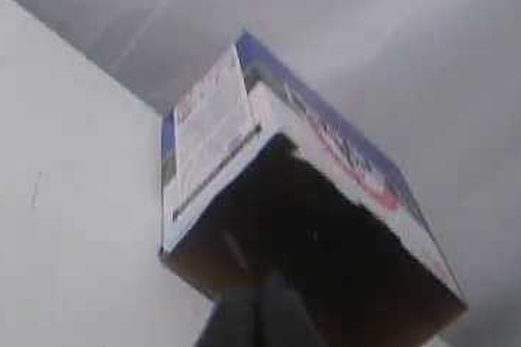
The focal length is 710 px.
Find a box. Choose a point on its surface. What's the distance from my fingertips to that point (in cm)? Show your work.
Where the fingertips would meet: at (255, 341), depth ≈ 12.0 cm
Box: at (293, 211), depth ≈ 54.2 cm
Forward = object depth − fingertip depth = 54.2 − 12.0 = 42.2 cm
Right of the fingertips ≈ 3.5 cm
Down from the fingertips ≈ 1.4 cm
Total distance = √(forward² + right² + down²) = √(42.2² + 3.5² + 1.4²) = 42.4 cm
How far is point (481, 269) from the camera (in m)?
0.96
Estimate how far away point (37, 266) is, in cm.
44.7
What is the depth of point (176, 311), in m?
0.53
